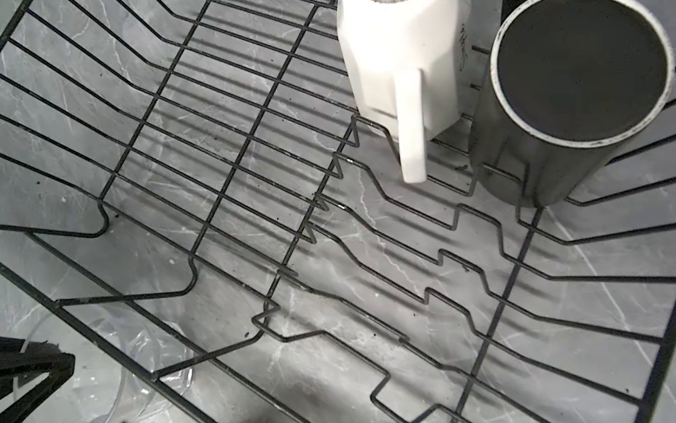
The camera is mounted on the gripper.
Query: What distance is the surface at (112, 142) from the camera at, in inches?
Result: 16.4 in
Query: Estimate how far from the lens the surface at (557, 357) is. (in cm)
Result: 27.8 cm
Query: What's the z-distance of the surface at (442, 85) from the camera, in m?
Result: 0.251 m
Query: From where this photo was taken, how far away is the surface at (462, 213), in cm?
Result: 31.5 cm
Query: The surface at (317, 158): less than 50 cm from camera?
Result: Yes
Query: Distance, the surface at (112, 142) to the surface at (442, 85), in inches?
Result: 13.0 in
